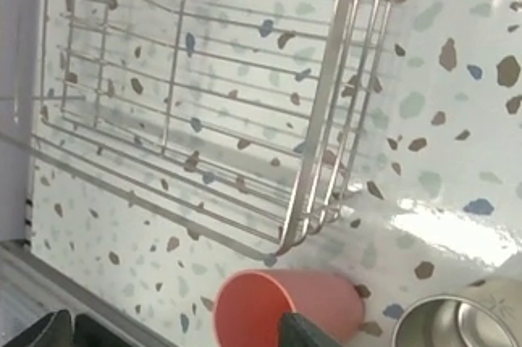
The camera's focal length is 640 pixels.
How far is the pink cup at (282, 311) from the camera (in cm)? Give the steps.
Physical size ≈ 11.2 cm
Opposite edges: (220, 346), (344, 277)
Size in the image = √((344 − 220)² + (346 − 277)²) = 142 px
Distance = focal length × physical size / size in the image = 640 × 11.2 / 142 = 50.5 cm
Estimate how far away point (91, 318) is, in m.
0.763
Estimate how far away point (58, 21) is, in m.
0.723
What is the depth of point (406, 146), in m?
0.454
